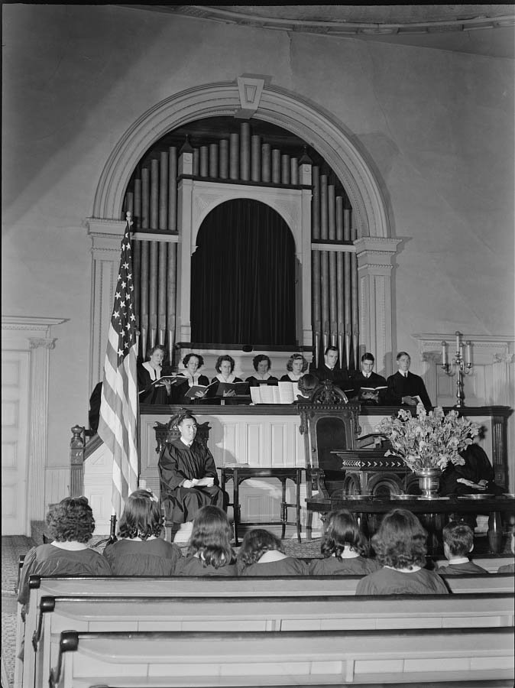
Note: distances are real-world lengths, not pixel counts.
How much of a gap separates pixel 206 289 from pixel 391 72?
4274mm

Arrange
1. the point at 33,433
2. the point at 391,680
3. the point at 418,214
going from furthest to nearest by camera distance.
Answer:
the point at 418,214
the point at 33,433
the point at 391,680

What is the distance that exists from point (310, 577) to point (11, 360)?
795 centimetres

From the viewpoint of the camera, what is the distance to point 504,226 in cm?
1255

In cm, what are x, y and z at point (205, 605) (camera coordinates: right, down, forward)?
(-18, 91, 291)

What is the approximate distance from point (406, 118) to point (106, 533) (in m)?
7.77

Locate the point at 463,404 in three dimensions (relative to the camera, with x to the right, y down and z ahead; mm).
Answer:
(2546, 741, 10266)

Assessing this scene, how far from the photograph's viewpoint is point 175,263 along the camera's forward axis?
12.1 metres

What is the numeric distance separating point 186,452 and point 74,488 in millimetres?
1326

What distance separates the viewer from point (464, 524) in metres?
4.21

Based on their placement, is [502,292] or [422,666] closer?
[422,666]

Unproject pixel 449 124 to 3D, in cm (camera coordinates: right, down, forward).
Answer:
(291, -332, 1255)

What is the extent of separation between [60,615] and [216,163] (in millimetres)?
10381

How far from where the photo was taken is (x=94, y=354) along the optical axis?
10852 millimetres

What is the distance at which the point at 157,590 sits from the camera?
129 inches

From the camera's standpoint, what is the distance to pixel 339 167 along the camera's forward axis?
1241 cm

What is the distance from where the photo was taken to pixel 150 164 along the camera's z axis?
12305 millimetres

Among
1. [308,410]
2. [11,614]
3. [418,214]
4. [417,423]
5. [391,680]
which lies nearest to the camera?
[391,680]

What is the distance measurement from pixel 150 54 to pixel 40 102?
170 centimetres

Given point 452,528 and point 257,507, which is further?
point 257,507

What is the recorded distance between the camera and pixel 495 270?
1253 centimetres

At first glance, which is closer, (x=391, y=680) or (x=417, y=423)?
(x=391, y=680)

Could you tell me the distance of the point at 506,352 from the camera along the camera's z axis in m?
12.2
